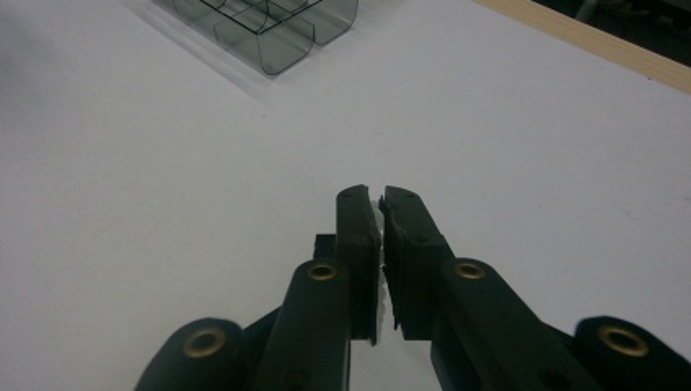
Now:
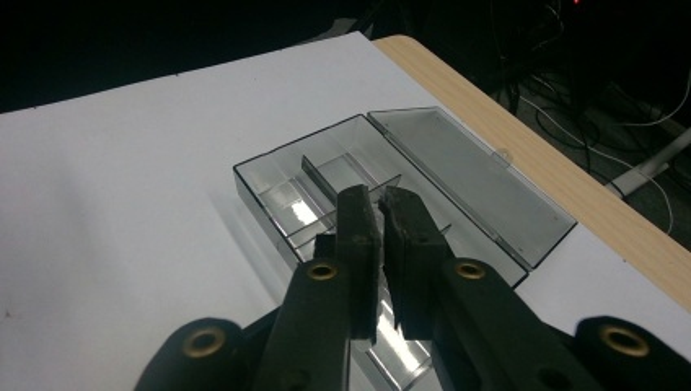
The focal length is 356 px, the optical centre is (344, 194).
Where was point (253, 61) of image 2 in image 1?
out of view
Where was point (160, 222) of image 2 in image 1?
[84, 20]
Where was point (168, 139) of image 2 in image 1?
out of view
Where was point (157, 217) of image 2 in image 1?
[81, 18]
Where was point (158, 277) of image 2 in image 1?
[89, 47]
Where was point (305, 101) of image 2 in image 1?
out of view
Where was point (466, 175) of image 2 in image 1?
out of view
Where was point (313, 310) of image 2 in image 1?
on the gripper
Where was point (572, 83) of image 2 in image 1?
out of view
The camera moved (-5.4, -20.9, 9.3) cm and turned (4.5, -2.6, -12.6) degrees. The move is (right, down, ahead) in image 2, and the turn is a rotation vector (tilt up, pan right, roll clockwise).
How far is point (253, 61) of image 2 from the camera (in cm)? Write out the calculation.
Same point in image 1: out of view, so can't triangulate
Estimated depth ≈ 40.6 cm
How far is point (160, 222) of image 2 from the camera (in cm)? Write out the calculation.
Same point in image 1: (84, 20)
Lens distortion: small
Without the rotation = (84, 20) rotated by (-4.5, 2.6, 12.6) degrees = (155, 11)
Shift in y = 11 - 222 = -211 px
Pixels from centre = 11 - 194 = -183 px
Depth = (focal length · move down - pixels from centre · move ahead) / shift = (356 · (-20.9) - (-183) · 9.3) / (-211) = (-7440.4 - (-1701.9)) / (-211) = -5738.5 / (-211) = 27.2 cm
